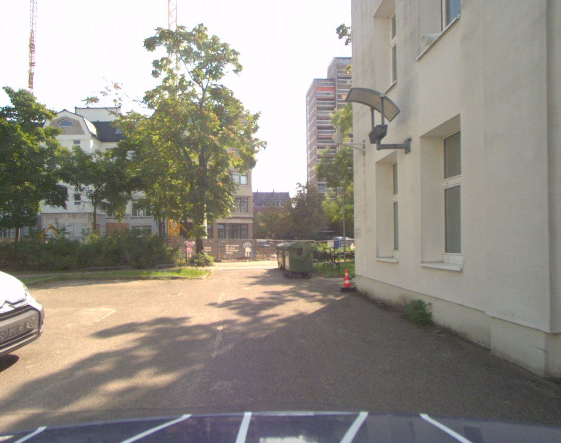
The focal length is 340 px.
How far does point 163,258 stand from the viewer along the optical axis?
18977mm

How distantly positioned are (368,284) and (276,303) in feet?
8.03

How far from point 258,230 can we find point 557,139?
67591 mm

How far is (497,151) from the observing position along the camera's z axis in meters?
4.33

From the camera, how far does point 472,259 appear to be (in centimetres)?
486

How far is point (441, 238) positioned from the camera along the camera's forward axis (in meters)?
6.27

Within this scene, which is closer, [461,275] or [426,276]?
[461,275]

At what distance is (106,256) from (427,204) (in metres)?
16.7

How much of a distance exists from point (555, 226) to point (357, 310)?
5367mm

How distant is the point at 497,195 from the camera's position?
4.30 metres

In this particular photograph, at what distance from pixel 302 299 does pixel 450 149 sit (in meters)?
5.59

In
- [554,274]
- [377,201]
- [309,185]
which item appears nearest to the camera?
[554,274]

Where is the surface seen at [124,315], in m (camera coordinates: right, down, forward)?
(-3.52, 2.12, 7.33)

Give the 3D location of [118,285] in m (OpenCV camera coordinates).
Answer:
(-5.93, 2.34, 11.91)

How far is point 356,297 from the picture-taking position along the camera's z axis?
371 inches

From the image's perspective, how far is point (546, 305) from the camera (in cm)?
358

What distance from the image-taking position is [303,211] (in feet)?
222

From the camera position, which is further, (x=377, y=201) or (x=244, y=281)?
(x=244, y=281)

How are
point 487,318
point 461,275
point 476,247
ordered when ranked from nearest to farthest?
1. point 487,318
2. point 476,247
3. point 461,275

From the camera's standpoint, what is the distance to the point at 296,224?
201 feet

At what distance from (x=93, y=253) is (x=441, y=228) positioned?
1669cm

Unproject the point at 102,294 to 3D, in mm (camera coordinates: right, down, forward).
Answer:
(-5504, 2242, 10004)
